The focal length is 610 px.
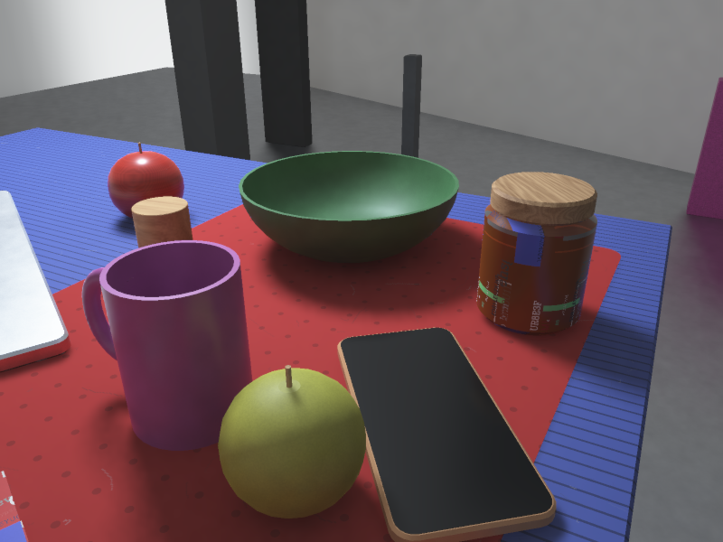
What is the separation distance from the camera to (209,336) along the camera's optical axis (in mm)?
291

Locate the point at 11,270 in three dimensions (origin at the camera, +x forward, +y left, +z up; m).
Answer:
(0.474, 0.274, 0.000)

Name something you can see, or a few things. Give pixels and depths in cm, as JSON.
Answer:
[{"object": "mug", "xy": [173, 337], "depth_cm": 28.3}, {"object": "bowl", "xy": [349, 198], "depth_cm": 60.3}, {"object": "jar", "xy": [536, 252], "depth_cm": 37.6}, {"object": "phone", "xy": [439, 441], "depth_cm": 30.6}]

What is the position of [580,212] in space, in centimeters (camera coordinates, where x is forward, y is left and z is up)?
(37.0, -13.4, 3.6)

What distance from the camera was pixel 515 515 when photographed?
26.5 centimetres

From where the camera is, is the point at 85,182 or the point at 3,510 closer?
the point at 3,510

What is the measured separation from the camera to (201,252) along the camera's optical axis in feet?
1.090

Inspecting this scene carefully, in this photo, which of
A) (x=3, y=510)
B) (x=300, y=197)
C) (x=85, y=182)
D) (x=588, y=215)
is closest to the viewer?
(x=3, y=510)

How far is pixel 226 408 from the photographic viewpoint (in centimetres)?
31.4

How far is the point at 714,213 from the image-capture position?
7.739 feet

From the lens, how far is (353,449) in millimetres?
258

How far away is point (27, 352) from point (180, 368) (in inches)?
5.84

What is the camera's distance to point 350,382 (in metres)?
0.351

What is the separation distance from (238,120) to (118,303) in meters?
2.190

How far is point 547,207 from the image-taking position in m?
0.366

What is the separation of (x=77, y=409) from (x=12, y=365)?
0.220 ft

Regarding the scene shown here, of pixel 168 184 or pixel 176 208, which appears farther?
pixel 168 184

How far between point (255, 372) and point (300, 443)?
0.444 ft
